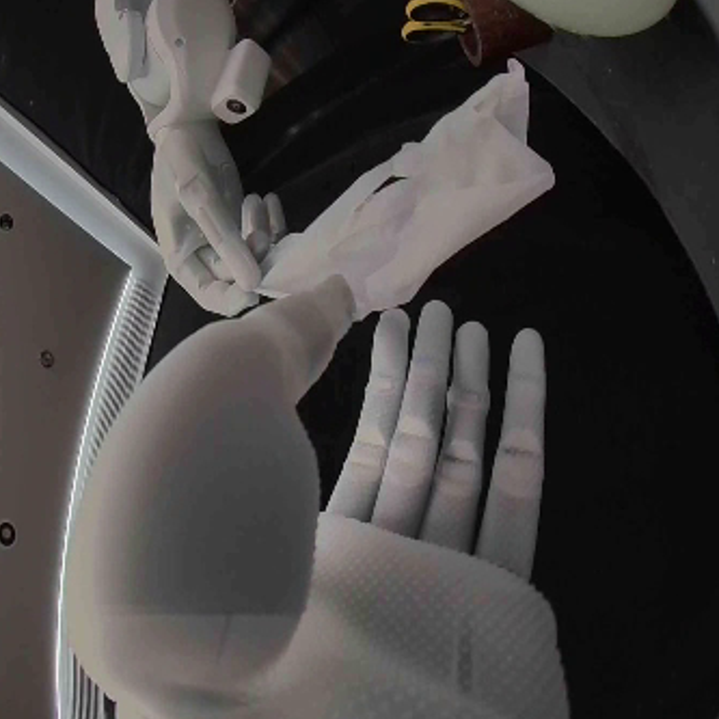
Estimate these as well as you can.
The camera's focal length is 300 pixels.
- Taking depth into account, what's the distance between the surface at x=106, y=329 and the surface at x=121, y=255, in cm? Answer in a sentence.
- In the real scene, the surface at x=106, y=329 and the surface at x=121, y=255 are separated by 26.5 cm, point to point.
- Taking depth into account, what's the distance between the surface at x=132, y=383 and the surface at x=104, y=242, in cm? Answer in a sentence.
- In the real scene, the surface at x=132, y=383 and the surface at x=104, y=242 are separated by 50.2 cm, point to point.
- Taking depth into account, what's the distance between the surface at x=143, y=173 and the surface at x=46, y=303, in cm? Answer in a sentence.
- In the real scene, the surface at x=143, y=173 and the surface at x=46, y=303 are separated by 56.4 cm, point to point.
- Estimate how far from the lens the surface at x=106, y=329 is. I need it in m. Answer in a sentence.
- Seen from the camera, the surface at x=106, y=329 lies at a depth of 0.888 m.
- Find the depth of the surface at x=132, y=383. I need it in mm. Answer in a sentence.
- The distance between the lens and the surface at x=132, y=383 is 982 mm.
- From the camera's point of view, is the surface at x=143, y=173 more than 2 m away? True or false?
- False.
